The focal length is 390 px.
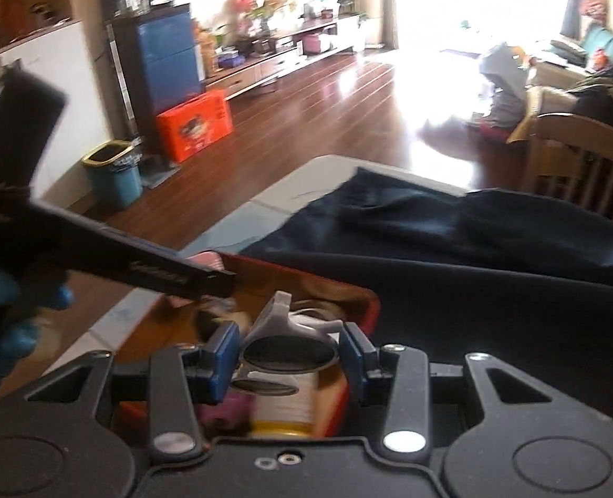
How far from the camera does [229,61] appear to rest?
2.425 metres

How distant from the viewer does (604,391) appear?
275mm

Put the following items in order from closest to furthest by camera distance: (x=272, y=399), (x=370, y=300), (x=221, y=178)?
(x=272, y=399) < (x=370, y=300) < (x=221, y=178)

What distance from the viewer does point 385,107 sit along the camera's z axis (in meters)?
2.725

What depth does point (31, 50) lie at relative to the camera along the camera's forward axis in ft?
3.932

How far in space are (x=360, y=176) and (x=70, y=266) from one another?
1.438 ft

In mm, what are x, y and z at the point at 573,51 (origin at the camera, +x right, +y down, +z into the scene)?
(2496, -1798, 2654)

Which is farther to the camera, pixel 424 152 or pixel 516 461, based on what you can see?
pixel 424 152

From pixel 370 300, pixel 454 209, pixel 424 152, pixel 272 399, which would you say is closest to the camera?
pixel 272 399

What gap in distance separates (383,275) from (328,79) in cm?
327.0

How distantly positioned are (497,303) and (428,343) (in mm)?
76

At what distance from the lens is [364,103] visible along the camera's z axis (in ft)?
9.149

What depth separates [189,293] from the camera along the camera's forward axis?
0.204 meters

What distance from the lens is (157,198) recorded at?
1.852 metres

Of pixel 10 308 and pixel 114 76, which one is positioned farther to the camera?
pixel 114 76

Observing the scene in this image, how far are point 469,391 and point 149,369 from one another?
0.073 m

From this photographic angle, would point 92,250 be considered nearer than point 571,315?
Yes

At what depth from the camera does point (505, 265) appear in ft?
1.327

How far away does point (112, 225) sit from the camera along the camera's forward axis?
1.674m

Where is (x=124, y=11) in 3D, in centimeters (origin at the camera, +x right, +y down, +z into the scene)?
(-97.4, -128.1, 166.5)

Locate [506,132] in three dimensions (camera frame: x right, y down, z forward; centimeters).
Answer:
(119.6, -68.7, 204.7)

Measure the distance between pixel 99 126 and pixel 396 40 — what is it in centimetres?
350.7

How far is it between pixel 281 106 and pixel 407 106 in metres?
0.945
